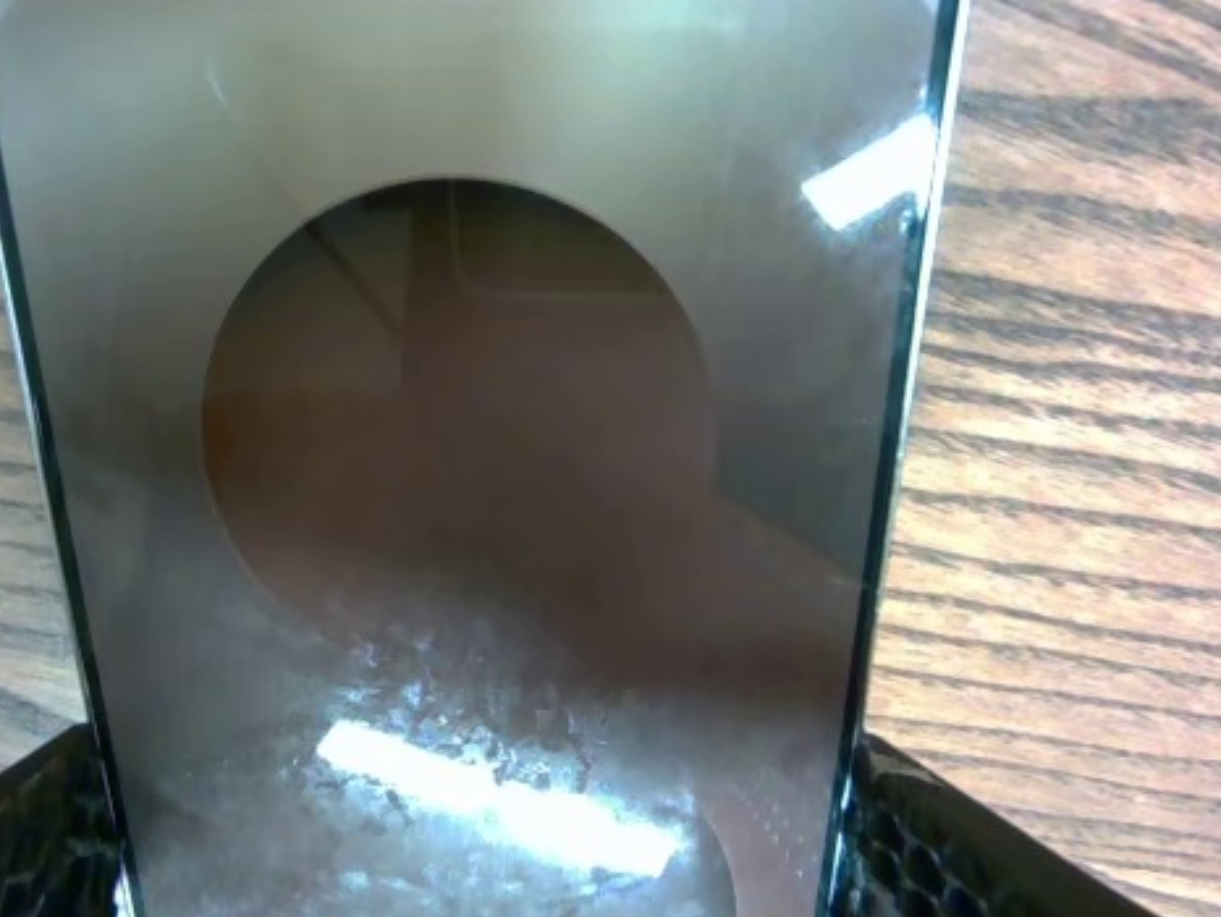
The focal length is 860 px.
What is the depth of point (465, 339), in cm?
7.2
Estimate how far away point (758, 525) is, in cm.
7.7
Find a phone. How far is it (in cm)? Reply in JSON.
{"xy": [465, 258], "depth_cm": 7.0}
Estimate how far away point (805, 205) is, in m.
0.07
